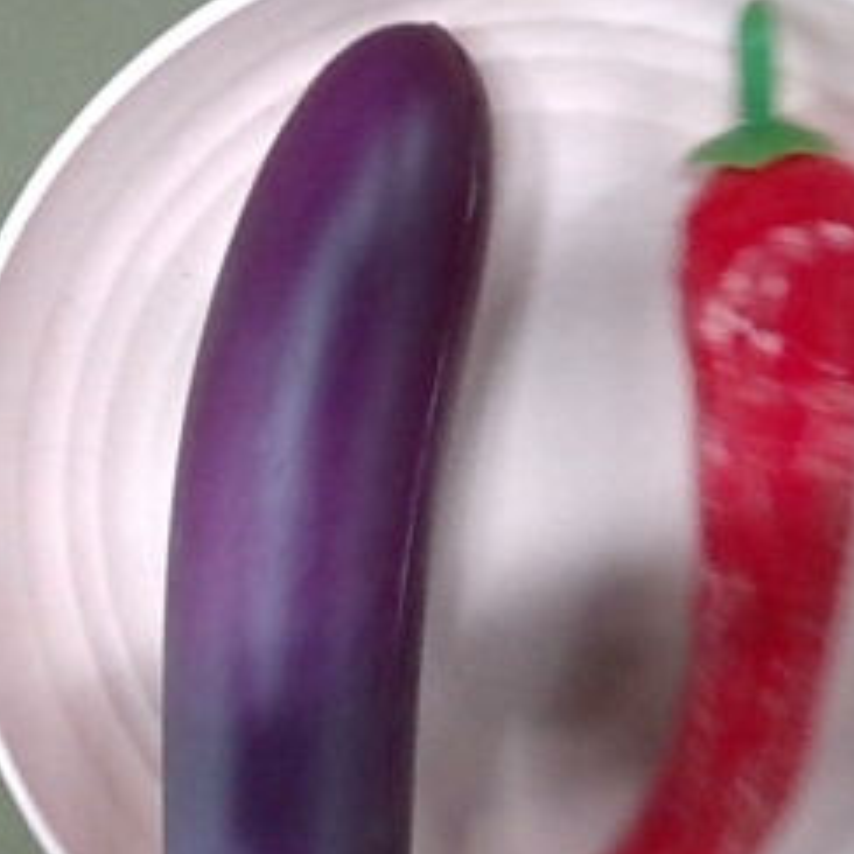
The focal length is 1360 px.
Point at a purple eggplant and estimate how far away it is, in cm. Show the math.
Location: (320, 491)
Edges: (166, 613), (420, 634)
Size in pixels = √((420 − 166)² + (634 − 613)²) = 255 px
True size ≈ 3.7 cm
Depth = focal length × true size / size in pixels = 1360 × 3.7 / 255 = 19.7 cm
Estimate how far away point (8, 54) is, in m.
0.24
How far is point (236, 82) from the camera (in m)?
0.21
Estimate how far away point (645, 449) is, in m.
0.21
